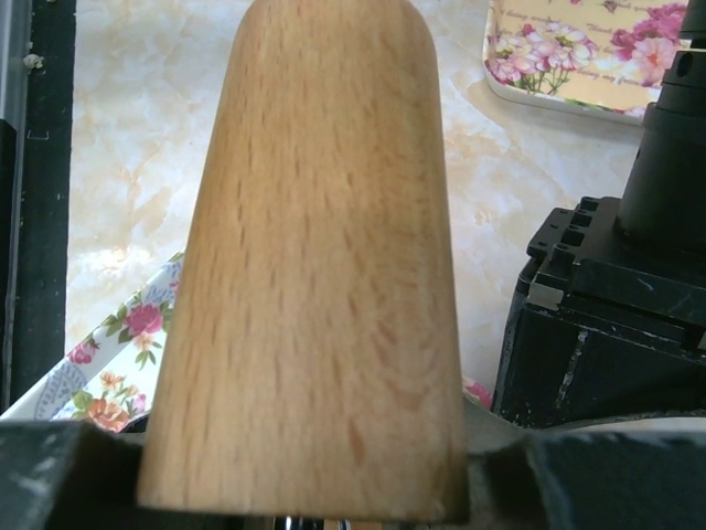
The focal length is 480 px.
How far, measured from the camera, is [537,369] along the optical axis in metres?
0.171

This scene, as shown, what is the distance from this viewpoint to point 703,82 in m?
0.125

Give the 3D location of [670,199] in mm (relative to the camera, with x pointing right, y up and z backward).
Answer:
(90, 19, -136)

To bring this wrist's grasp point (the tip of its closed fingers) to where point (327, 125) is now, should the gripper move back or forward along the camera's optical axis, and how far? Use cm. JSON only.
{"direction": "back", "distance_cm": 6.3}

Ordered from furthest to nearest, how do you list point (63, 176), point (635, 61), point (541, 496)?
point (635, 61), point (63, 176), point (541, 496)

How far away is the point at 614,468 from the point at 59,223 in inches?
11.27

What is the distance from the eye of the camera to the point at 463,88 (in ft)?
0.926

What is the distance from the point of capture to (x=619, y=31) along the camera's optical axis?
29.5cm

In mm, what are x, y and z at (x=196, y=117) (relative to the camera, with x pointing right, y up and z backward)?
(-90, 84, -271)

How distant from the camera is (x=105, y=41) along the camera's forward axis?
0.288 meters

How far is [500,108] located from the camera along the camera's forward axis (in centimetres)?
27.8

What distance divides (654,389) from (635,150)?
17.0 cm

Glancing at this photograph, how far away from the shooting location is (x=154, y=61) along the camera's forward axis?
0.284 m

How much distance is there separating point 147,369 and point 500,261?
182mm

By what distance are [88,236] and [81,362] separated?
6.9 cm

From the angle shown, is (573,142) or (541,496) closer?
(541,496)

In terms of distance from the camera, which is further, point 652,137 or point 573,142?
point 573,142

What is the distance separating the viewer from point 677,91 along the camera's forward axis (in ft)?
0.432

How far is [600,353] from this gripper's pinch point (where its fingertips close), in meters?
0.088

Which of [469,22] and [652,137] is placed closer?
[652,137]

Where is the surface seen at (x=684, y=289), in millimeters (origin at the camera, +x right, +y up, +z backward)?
(89, -7, -129)

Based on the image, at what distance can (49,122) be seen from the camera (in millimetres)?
280

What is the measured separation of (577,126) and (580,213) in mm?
129

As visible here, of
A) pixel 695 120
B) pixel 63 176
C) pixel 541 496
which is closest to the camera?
pixel 541 496

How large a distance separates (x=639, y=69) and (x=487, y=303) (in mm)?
177

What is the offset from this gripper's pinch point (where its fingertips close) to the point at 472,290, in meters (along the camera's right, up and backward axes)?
(0.068, 0.008, -0.093)

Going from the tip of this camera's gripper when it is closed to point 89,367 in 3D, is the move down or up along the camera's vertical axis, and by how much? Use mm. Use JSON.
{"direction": "down", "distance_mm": 26}
